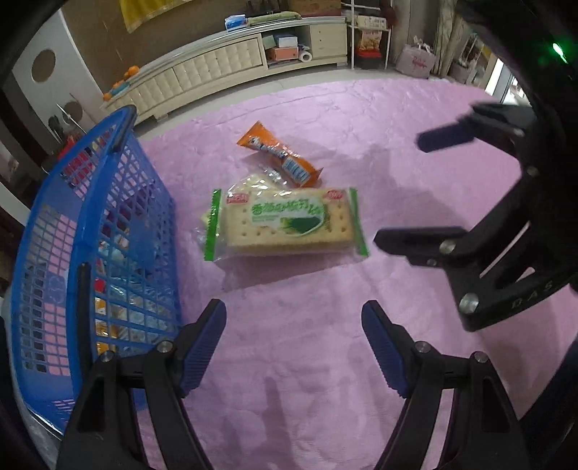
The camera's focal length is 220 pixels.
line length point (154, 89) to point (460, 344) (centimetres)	167
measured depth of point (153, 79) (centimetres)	87
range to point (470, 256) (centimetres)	7
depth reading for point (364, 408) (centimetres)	14
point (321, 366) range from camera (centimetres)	16
